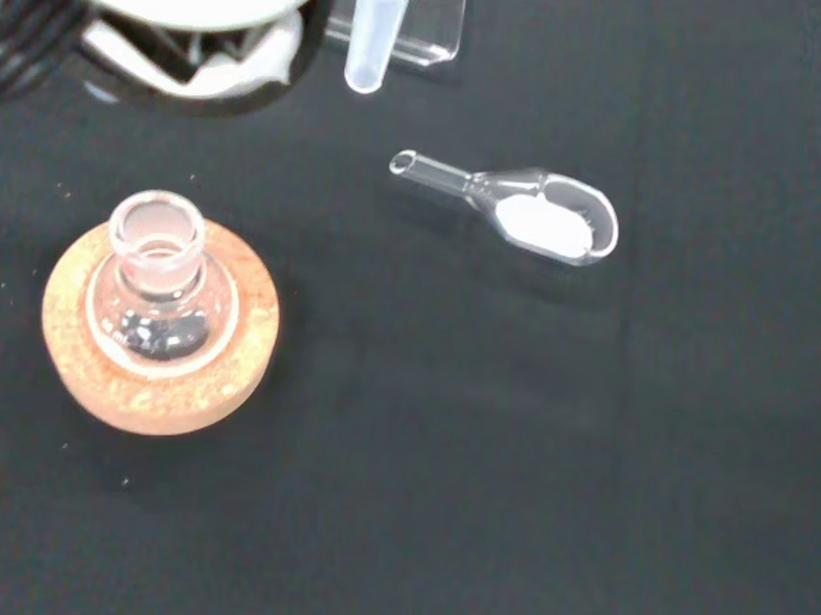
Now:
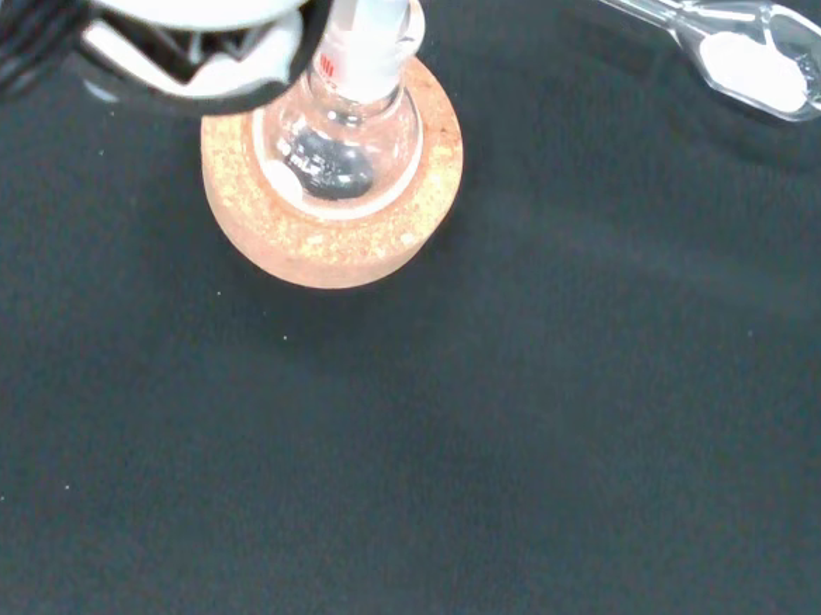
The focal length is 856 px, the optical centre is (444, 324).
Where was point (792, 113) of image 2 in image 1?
[576, 258]
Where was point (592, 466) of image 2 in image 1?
[410, 580]
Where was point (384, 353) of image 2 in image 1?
[216, 490]
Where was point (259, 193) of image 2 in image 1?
[93, 359]
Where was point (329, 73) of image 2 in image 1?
[135, 267]
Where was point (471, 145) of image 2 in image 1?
[297, 302]
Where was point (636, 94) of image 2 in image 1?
[443, 250]
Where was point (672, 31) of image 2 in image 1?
[469, 199]
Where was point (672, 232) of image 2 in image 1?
[478, 366]
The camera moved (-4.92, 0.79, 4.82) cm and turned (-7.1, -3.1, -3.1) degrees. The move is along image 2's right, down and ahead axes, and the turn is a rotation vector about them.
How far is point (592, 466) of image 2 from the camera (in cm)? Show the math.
Same point in image 1: (410, 580)
Lens distortion: small
With the camera's turn undone = (410, 580) rotated by (7.1, 3.1, 3.1) degrees = (446, 467)
Disparity in x = 446 - 592 = -146 px
Pixels from centre = 446 - 444 = 2 px
Depth = (focal length * move right - pixels from centre * move ahead) / disparity = (856 * (-4.92) - 2 * 4.82) / (-146) = (-4211.52 - 9.64) / (-146) = -4221.16 / (-146) = 28.9 cm
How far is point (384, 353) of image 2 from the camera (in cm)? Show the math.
Same point in image 1: (216, 490)
Lens distortion: small
With the camera's turn undone = (216, 490) rotated by (7.1, 3.1, 3.1) degrees = (262, 370)
Disparity in x = 262 - 384 = -122 px
Pixels from centre = 262 - 444 = -182 px
Depth = (focal length * move right - pixels from centre * move ahead) / disparity = (856 * (-4.92) - (-182) * 4.82) / (-122) = (-4211.52 - (-877.24)) / (-122) = -3334.28 / (-122) = 27.3 cm
